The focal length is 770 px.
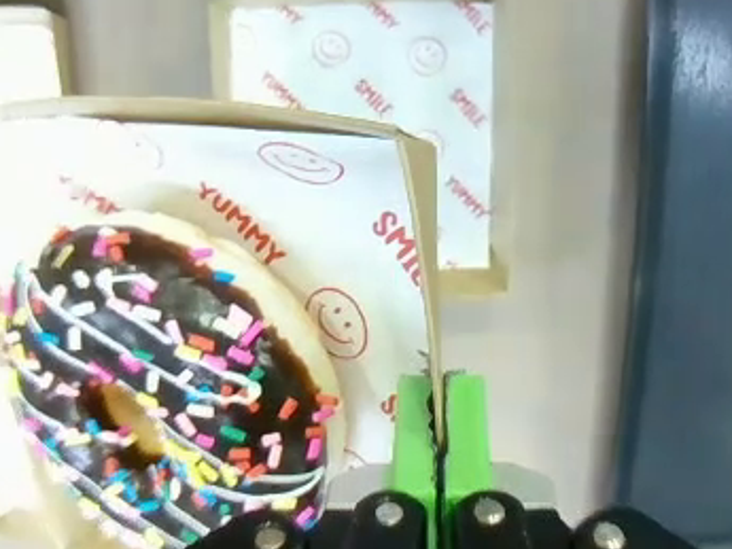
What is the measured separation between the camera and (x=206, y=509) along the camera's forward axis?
190 millimetres

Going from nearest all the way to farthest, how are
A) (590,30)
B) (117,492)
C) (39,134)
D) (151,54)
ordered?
(39,134) → (117,492) → (590,30) → (151,54)

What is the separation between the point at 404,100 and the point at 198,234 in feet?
0.691

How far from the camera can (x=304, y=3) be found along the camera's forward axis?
1.120 feet

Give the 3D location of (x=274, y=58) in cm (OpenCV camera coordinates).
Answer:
(-4.4, -10.2, 35.4)

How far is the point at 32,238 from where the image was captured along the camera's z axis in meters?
0.179

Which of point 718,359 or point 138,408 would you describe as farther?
point 718,359

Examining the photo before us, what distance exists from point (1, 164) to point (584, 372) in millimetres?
316

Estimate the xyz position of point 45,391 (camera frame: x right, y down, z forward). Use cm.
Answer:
(-8.4, 3.2, 19.0)

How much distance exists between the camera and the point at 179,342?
0.561ft

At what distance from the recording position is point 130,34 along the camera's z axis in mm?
359

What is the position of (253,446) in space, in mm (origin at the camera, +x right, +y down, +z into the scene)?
(-27, 40, 177)

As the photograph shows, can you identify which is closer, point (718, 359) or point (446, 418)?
point (446, 418)

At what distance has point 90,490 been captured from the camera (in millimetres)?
200

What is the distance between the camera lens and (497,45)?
339 mm

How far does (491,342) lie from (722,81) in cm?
17.7

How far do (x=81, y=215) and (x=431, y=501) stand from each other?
4.03 inches

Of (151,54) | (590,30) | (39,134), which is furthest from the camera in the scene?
(151,54)

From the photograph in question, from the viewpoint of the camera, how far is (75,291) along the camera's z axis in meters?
0.176

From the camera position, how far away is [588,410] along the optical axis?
41.0 cm

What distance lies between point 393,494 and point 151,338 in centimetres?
7.5

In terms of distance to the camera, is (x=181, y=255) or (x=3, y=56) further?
(x=3, y=56)
